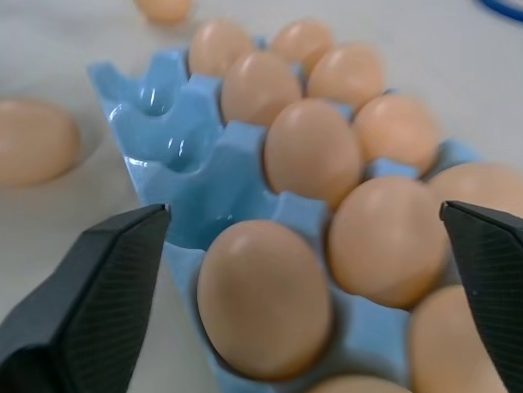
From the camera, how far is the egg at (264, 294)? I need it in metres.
Its depth is about 0.112 metres.

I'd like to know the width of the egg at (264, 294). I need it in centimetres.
Around 4.0 centimetres across.

